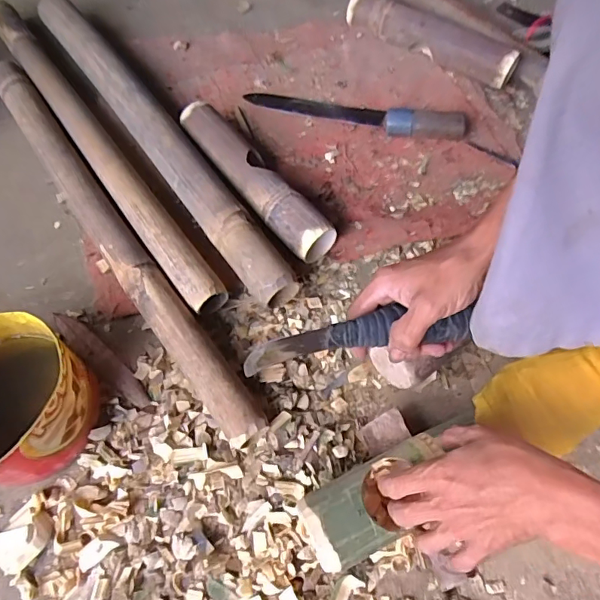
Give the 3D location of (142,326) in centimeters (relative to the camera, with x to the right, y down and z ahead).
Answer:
(-18.5, 3.1, 56.7)

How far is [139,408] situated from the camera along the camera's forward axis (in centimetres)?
52.4

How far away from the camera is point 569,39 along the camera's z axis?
0.553 ft

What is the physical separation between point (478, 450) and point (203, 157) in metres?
0.462

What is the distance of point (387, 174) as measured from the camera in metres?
0.655

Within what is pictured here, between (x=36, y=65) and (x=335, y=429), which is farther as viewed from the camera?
(x=36, y=65)

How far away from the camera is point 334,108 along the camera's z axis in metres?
0.703

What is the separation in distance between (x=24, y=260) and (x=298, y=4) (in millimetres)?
598

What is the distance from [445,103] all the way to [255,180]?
0.319m

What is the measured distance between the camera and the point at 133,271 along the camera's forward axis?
53.8 centimetres

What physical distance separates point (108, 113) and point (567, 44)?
2.193 ft

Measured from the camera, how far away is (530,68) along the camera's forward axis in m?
0.700

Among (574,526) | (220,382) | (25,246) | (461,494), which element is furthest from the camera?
(25,246)

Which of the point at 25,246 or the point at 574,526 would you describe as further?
the point at 25,246

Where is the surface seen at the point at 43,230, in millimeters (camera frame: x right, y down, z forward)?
(-331, -90, 622)

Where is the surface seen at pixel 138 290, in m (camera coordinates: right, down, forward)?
(-0.179, -0.010, 0.533)

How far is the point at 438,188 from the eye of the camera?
2.135 ft

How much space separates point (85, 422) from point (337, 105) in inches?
21.13

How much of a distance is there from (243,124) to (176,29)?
239mm

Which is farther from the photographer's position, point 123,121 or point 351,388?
point 123,121

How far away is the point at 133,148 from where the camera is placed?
674 millimetres

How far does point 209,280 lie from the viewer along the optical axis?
0.530 meters

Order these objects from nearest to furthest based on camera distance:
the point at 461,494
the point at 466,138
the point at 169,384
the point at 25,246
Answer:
1. the point at 461,494
2. the point at 169,384
3. the point at 25,246
4. the point at 466,138
